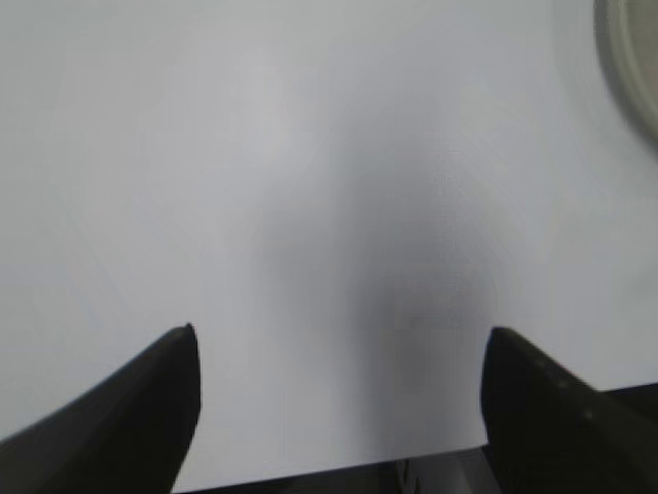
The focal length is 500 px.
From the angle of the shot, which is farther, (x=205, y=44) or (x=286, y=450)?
(x=286, y=450)

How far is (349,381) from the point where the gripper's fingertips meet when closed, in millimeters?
205

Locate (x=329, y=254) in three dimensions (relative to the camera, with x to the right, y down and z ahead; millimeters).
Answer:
(0, 15, 302)

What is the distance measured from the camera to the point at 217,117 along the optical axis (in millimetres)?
289

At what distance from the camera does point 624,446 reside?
0.237 ft

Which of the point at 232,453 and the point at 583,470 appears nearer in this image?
the point at 583,470

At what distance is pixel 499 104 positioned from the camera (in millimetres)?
288

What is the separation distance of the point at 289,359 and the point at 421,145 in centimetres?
15.2

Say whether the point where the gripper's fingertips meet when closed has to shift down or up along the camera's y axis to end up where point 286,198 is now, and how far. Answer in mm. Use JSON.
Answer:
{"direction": "up", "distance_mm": 51}

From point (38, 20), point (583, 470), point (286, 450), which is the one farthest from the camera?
point (286, 450)

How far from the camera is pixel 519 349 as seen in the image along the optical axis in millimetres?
104

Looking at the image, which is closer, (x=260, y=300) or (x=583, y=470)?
(x=583, y=470)

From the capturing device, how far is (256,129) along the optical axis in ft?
0.951

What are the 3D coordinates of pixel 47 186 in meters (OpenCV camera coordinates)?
(-0.163, -0.025, 0.296)

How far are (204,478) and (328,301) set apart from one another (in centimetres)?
14.2

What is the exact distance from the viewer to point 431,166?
11.54 inches

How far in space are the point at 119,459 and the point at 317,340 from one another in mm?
235

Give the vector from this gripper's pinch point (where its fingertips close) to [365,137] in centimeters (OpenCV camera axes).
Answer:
(1.9, -8.5, 17.0)

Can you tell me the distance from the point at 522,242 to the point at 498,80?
0.094 m

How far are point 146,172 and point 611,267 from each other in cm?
27.9

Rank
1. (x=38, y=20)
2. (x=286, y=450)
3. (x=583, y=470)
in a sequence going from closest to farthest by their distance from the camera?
(x=583, y=470)
(x=38, y=20)
(x=286, y=450)

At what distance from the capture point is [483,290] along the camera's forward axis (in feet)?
1.000

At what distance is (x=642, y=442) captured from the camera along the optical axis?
7.4 centimetres

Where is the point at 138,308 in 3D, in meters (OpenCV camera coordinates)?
(-0.115, 0.047, 0.307)

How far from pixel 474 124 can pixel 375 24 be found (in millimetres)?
78

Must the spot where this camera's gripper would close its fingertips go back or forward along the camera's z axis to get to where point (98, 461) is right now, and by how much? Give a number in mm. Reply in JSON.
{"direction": "back", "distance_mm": 48}

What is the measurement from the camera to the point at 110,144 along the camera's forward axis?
291mm
